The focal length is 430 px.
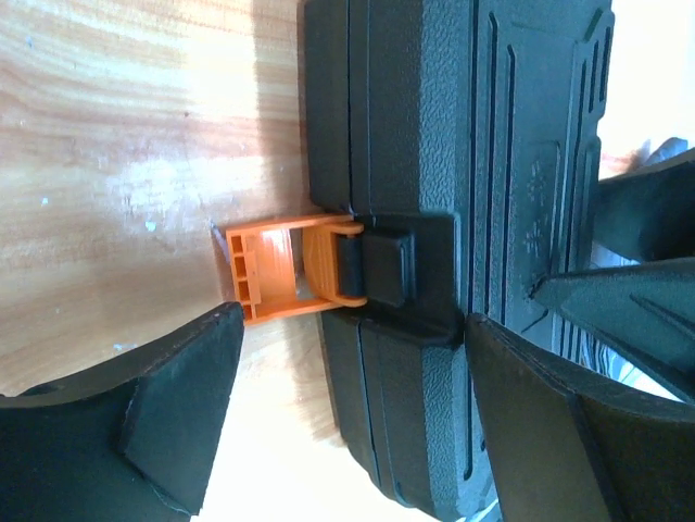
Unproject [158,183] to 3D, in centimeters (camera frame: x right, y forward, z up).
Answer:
(-6.2, 13.4, 2.6)

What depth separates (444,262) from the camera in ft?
0.44

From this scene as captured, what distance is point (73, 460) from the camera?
0.06 metres

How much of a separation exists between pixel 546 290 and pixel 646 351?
4.7cm

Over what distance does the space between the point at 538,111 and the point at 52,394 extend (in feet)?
0.54

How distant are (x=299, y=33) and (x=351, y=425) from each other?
0.534 ft

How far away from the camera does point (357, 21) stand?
13.1 cm

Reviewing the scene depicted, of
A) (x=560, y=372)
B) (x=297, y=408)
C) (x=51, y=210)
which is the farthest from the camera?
(x=297, y=408)

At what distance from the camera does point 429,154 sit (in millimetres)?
123

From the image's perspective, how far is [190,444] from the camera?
106mm

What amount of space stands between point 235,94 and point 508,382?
12.5cm

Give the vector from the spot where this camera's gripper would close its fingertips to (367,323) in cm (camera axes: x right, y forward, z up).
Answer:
(0.6, 0.7, -0.3)

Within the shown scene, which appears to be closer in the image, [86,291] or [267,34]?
[86,291]

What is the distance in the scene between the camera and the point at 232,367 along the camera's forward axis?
14.1cm

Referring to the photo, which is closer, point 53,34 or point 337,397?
point 53,34

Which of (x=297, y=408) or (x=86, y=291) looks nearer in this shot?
(x=86, y=291)

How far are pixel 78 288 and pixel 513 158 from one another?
0.478ft

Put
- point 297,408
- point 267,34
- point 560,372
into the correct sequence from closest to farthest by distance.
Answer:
point 560,372 < point 267,34 < point 297,408

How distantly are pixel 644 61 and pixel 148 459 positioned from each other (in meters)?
0.55

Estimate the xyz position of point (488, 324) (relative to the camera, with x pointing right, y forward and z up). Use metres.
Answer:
(0.040, 0.128, -0.018)

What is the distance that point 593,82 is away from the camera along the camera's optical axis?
18.2cm

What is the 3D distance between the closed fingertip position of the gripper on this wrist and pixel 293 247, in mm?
37

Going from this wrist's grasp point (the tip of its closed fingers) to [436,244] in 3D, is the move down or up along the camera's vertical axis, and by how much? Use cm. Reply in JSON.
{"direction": "up", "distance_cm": 2.5}

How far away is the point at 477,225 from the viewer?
0.14m

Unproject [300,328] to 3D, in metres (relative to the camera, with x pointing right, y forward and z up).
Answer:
(-0.023, 0.184, -0.028)

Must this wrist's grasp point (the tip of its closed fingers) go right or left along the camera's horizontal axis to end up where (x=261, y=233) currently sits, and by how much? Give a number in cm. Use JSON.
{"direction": "left", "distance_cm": 3.2}

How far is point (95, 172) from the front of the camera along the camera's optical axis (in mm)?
121
